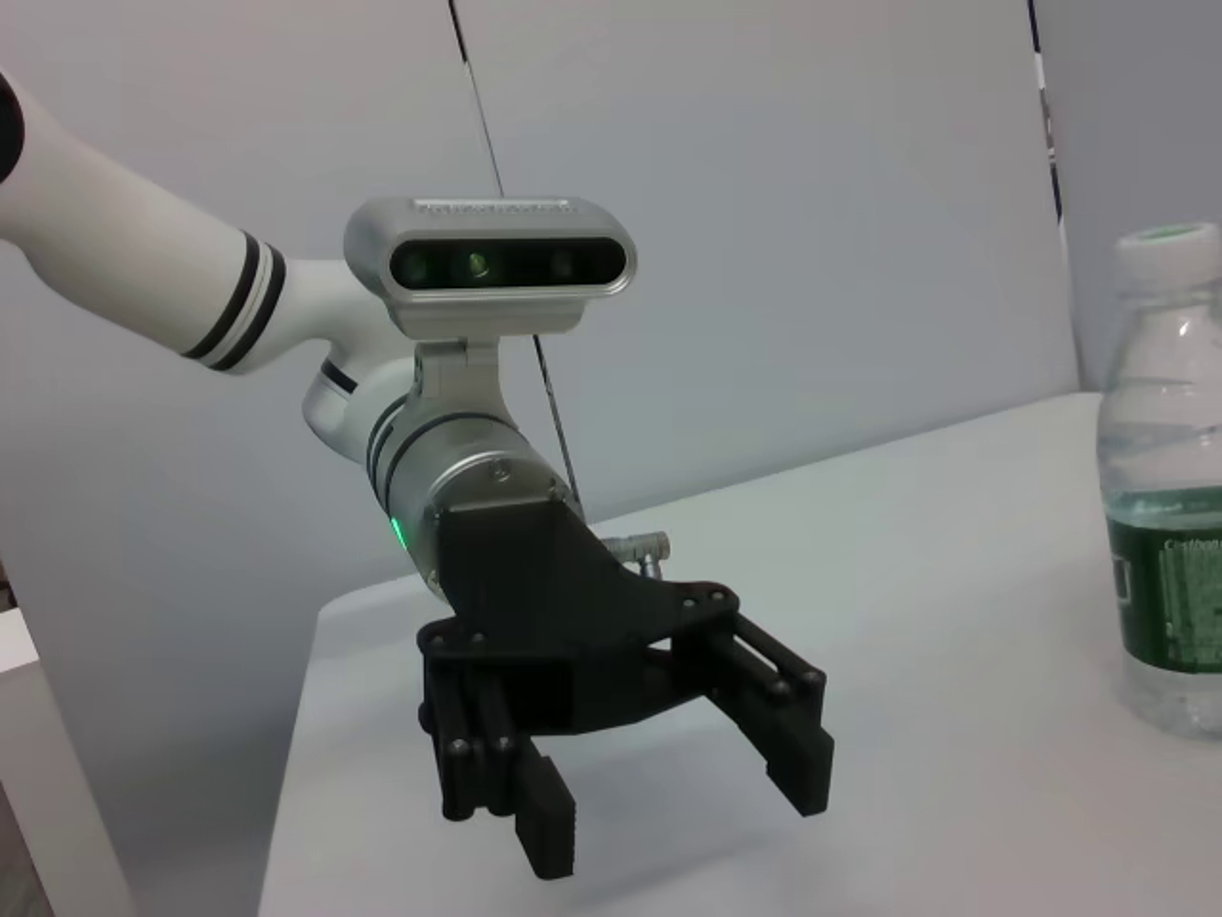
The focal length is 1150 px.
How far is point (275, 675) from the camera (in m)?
0.843
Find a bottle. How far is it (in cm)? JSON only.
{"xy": [1159, 415], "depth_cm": 38.8}
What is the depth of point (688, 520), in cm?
80.3
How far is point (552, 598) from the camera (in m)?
0.333
